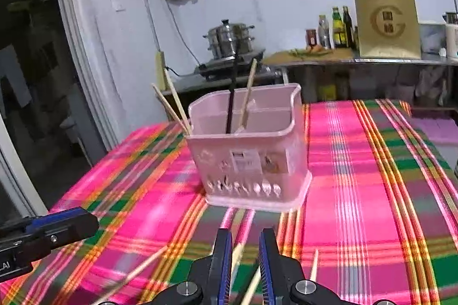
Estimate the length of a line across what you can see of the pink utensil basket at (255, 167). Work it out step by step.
Real size ≈ 17.4 cm
Opposite edges: (240, 88), (255, 208)
Size in pixels = sqrt((255 - 240)^2 + (208 - 88)^2) = 121 px
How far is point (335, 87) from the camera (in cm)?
142.5
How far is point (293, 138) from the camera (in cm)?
29.7
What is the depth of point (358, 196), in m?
0.32
